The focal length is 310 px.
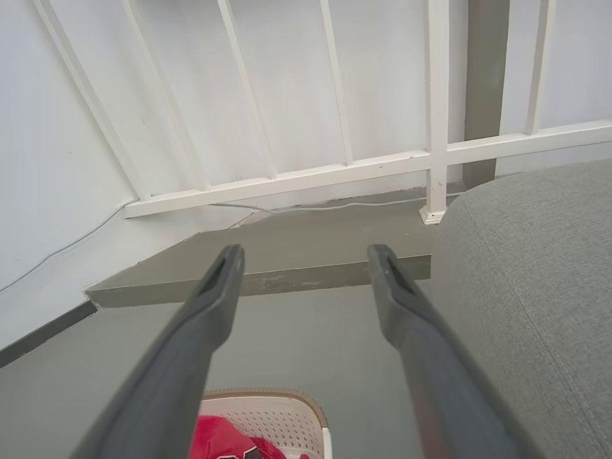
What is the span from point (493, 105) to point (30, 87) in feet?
3.762

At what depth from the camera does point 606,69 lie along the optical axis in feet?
2.234

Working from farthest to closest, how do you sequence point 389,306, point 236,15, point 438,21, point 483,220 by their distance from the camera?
point 236,15
point 438,21
point 483,220
point 389,306

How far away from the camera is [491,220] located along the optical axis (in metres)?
0.367

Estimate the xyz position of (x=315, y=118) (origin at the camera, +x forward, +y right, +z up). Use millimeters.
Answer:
(950, 31, 336)

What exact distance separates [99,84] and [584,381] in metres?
1.008

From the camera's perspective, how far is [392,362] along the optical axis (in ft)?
1.915

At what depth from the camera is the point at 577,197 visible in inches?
13.16

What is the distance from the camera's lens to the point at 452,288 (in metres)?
0.390

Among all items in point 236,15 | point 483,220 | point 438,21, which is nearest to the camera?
point 483,220

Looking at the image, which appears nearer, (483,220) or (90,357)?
(483,220)

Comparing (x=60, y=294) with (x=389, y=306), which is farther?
(x=60, y=294)

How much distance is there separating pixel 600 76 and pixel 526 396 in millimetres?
822

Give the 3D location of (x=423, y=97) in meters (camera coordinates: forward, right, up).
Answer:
(0.895, 0.337, 0.375)

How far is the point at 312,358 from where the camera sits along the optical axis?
0.632 metres

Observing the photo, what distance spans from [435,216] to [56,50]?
0.991 m

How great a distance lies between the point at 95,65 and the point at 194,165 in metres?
0.336

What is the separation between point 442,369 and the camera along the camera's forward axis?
6.6cm

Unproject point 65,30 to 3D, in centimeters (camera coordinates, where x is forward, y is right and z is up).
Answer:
(66.9, -54.7, 45.5)

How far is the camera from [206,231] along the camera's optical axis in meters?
1.060

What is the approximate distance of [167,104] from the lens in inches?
28.33

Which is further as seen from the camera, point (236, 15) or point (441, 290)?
point (236, 15)

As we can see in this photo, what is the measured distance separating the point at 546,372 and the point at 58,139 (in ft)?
3.268
